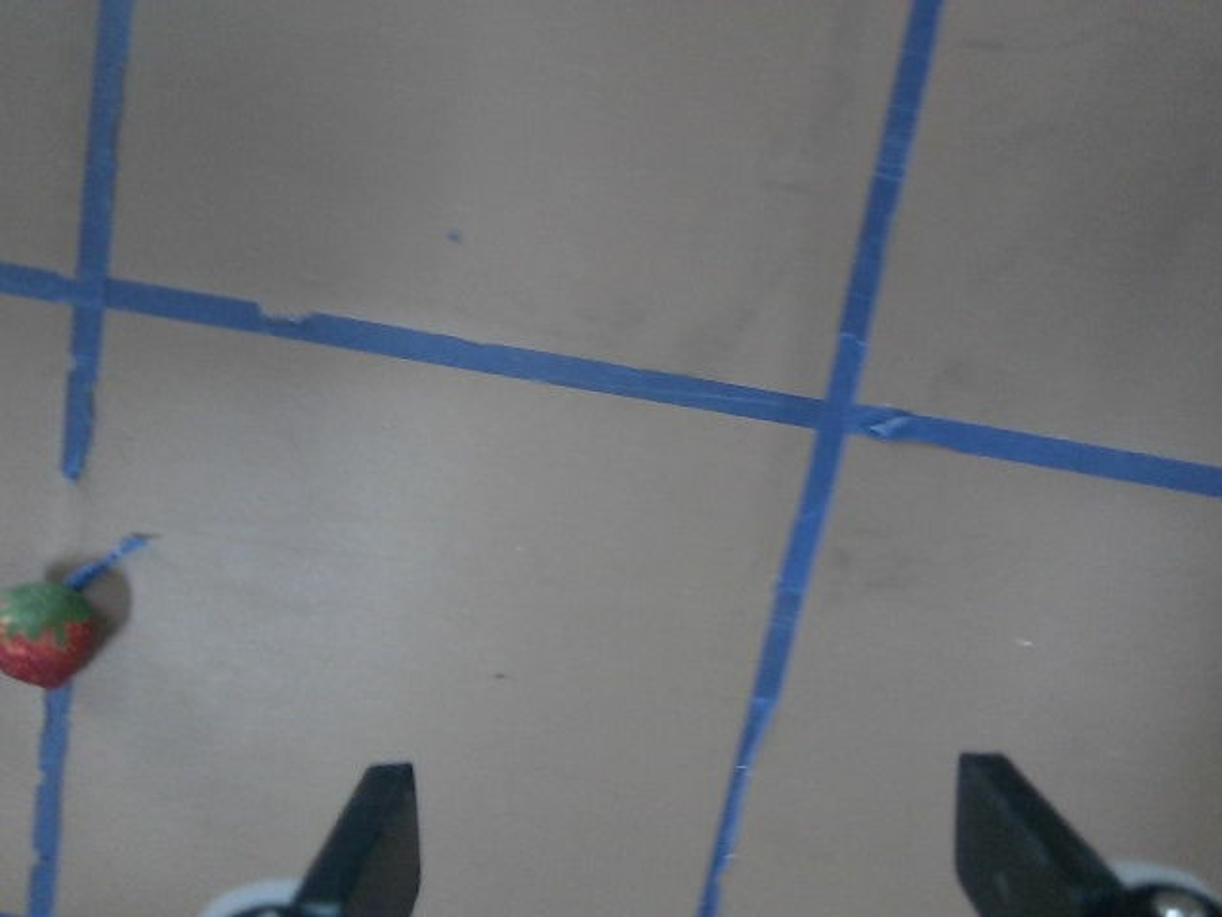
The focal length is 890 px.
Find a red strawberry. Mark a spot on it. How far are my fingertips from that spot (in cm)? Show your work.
Where the fingertips would meet: pixel (680, 781), depth ≈ 16.0 cm
Red strawberry: pixel (48, 625), depth ≈ 27.9 cm
Forward = object depth - fingertip depth = 27.9 - 16.0 = 11.9 cm
Right of the fingertips ≈ -19.1 cm
Down from the fingertips ≈ -0.6 cm
Straight-line distance = sqrt(forward^2 + right^2 + down^2) = sqrt(11.9^2 + (-19.1)^2 + (-0.6)^2) = 22.5 cm
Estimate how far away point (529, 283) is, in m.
0.29
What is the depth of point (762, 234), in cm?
28.4
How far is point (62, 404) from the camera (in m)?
0.29
